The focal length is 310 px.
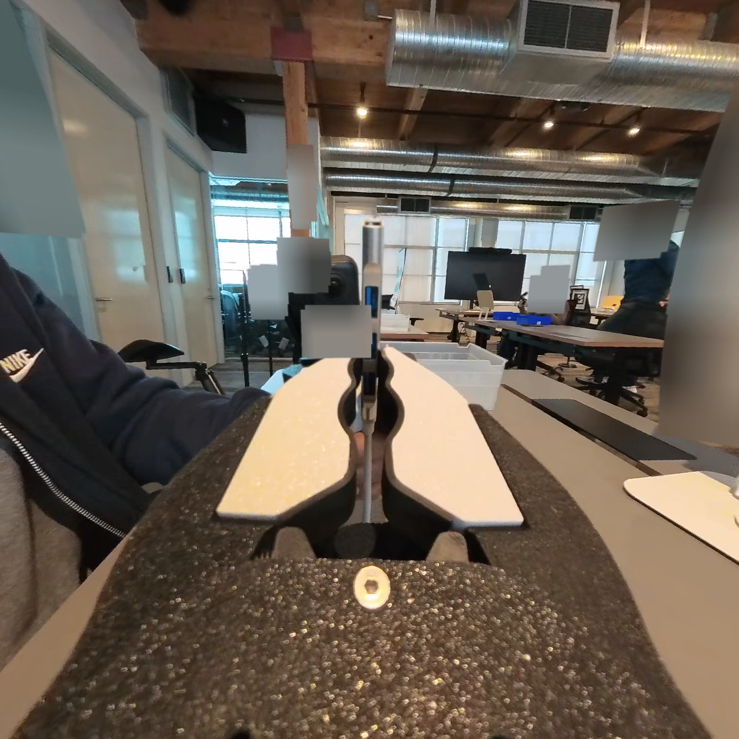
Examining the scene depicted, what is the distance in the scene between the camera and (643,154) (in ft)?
15.519

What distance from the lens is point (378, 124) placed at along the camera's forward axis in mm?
4603

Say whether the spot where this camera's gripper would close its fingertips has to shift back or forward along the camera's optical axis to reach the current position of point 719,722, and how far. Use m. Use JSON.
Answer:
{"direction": "forward", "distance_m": 0.019}

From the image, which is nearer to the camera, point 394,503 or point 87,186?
point 394,503

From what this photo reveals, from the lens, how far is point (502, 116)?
3807 mm

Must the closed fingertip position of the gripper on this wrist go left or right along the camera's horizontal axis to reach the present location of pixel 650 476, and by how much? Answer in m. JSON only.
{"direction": "right", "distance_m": 0.345}

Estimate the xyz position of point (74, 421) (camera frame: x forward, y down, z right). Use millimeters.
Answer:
(316, 53, -300)

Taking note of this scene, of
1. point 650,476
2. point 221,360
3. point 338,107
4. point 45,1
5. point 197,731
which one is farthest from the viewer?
point 221,360

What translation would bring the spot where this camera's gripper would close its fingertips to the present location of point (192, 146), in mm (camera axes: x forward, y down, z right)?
(3267, -2446, -1947)

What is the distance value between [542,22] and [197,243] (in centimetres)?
368.7

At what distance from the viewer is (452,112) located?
4015 millimetres

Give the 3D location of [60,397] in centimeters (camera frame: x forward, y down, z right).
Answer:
(31.2, 2.8, -31.2)

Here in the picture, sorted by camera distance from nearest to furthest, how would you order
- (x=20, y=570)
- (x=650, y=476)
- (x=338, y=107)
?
(x=20, y=570), (x=650, y=476), (x=338, y=107)

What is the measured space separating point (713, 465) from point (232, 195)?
18.008 feet

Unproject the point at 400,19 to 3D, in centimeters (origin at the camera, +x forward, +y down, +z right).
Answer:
(208.9, -235.8, 21.1)

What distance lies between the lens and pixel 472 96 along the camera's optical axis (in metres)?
3.640

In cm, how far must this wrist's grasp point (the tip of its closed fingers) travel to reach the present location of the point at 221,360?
470.8

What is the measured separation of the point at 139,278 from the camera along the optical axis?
8.763 feet

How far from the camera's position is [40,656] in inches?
7.30

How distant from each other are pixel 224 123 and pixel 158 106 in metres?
1.014

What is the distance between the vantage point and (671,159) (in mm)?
4688

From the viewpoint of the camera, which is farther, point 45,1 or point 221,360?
point 221,360

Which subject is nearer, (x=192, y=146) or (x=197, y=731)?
(x=197, y=731)

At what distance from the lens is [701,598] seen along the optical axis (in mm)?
231

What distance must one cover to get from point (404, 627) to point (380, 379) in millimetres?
89

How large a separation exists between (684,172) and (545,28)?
15.055ft
